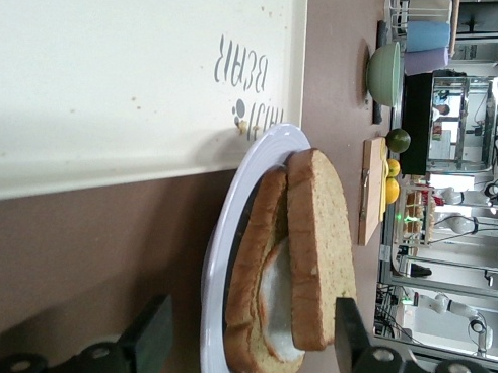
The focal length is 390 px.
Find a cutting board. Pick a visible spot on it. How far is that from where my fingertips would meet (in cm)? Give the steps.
Where the fingertips would meet: at (253, 327), depth ~ 16.4 cm
Cutting board: at (374, 151), depth ~ 89.0 cm
Forward = object depth - fingertip depth = 89.0 - 16.4 = 72.6 cm
Right of the fingertips ~ 22.9 cm
Down from the fingertips ~ -12.4 cm
Straight-line distance = sqrt(forward**2 + right**2 + down**2) = sqrt(72.6**2 + 22.9**2 + (-12.4)**2) = 77.1 cm
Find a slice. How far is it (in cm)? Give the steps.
Position in the image: (318, 224)
Opposite edges: (318, 150), (325, 346)
Size in pixels = sqrt((325 - 318)**2 + (346 - 150)**2) = 196 px
True size ~ 13.8 cm
Depth = focal length * true size / size in pixels = 390 * 13.8 / 196 = 27.5 cm
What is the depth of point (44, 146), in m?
0.138
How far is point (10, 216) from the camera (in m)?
0.130
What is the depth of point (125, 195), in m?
0.181
